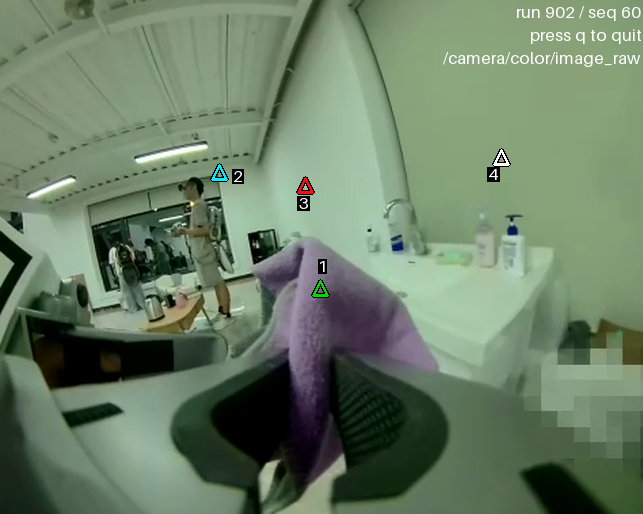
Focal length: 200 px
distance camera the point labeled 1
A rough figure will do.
It's roughly 107 mm from the lens.
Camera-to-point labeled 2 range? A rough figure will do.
I'd say 3993 mm.
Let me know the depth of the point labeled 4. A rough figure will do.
Its depth is about 604 mm.
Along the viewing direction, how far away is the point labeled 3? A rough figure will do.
Looks like 2111 mm.
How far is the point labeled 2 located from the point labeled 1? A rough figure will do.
I'd say 4853 mm.
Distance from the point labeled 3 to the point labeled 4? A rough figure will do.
approx 1788 mm
